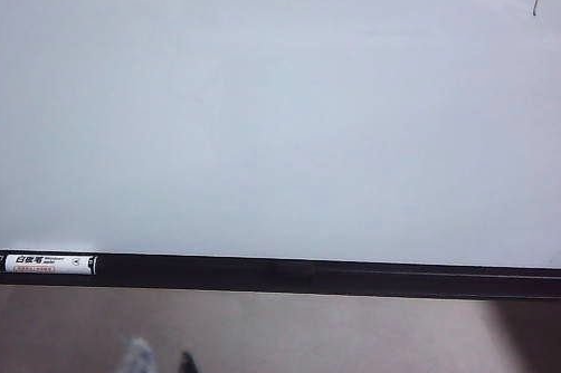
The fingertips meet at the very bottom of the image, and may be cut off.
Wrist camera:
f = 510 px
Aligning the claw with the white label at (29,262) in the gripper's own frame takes 15 cm to the left and 21 cm down.
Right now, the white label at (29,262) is 38 cm from the gripper tips.
